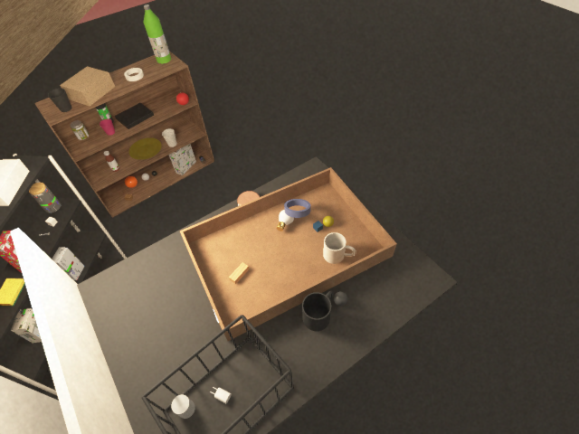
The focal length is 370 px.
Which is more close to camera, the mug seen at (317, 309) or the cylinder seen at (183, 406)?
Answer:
cylinder
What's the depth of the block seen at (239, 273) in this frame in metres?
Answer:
1.22
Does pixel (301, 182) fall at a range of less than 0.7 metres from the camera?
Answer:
No
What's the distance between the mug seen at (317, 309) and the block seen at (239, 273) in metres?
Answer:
0.28
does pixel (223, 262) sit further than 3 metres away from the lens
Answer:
No
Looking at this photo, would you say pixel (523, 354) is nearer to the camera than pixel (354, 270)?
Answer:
No
